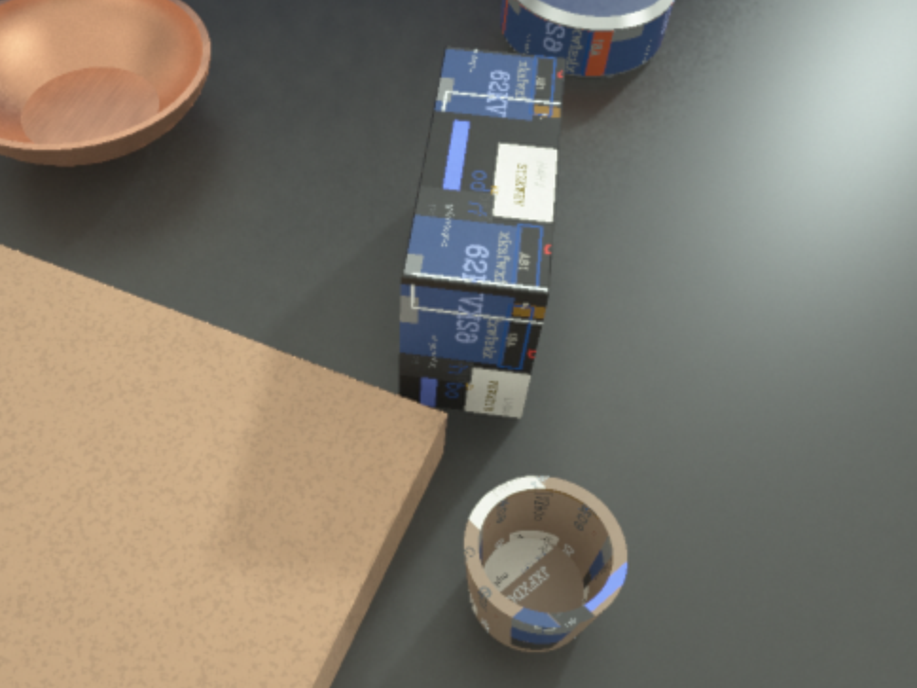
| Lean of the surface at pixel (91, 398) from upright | 90° |
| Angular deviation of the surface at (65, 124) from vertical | 90° |
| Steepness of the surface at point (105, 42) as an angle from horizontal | 38° |
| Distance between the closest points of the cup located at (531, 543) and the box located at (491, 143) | 0.04 metres |
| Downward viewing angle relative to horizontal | 53° |
